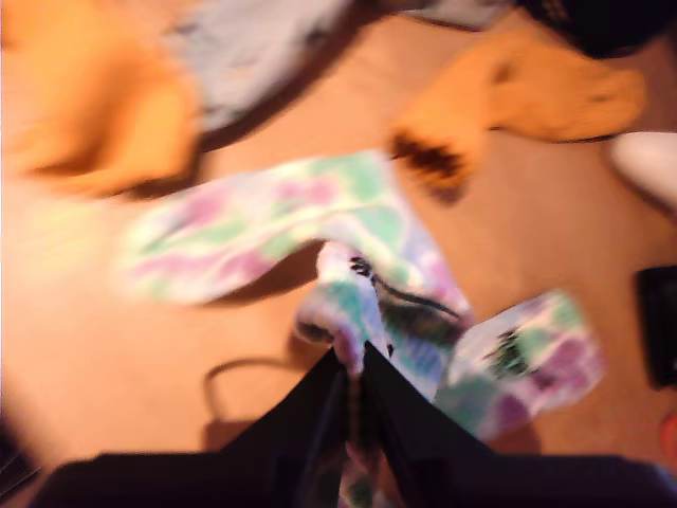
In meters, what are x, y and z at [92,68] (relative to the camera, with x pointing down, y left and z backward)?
(-0.084, 0.113, -0.215)

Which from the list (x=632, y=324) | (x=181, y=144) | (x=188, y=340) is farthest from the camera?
(x=632, y=324)

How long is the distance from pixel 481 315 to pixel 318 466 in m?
0.255

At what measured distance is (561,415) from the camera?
33.6 cm

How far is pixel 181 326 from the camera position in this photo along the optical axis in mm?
266

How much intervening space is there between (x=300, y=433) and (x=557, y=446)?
31.1cm

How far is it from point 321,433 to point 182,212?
0.191m

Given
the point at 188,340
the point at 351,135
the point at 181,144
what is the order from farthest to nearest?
the point at 351,135 > the point at 188,340 > the point at 181,144

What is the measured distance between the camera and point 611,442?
13.67 inches

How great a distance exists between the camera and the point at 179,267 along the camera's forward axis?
9.88 inches

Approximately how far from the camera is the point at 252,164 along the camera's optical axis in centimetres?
28.1

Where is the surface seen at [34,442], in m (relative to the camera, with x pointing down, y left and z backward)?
(0.095, 0.158, -0.243)

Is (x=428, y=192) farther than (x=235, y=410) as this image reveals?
Yes

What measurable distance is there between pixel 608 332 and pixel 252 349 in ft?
0.844

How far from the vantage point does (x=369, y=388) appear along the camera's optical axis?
105mm

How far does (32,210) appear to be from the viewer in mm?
247

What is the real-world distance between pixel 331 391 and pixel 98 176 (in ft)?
0.655

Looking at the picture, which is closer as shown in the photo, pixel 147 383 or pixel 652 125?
pixel 147 383

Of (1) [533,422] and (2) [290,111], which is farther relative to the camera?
(1) [533,422]

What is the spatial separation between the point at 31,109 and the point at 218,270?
0.129m

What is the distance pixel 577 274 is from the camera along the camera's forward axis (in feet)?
1.137

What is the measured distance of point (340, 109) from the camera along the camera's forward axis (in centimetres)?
29.9

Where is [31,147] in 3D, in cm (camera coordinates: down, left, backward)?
(-5.3, 15.4, -23.6)
